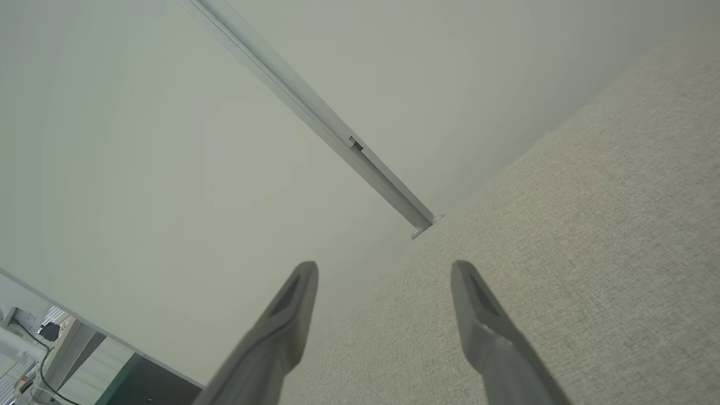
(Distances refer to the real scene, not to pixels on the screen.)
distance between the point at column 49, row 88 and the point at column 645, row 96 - 103.9 cm
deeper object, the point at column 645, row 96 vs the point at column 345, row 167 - the point at column 345, row 167
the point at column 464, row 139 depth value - 67.3 cm
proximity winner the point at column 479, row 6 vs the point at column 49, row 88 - the point at column 479, row 6
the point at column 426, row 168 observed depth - 71.0 cm
